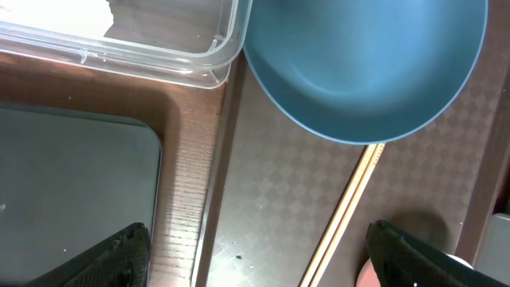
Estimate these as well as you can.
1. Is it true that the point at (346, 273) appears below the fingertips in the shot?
Yes.
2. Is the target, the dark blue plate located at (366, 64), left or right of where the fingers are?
Right.
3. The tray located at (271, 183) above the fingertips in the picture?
Yes.
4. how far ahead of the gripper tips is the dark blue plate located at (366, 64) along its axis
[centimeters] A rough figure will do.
19 cm.
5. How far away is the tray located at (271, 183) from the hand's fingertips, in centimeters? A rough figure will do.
16 cm.
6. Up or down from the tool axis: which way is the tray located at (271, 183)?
Down.
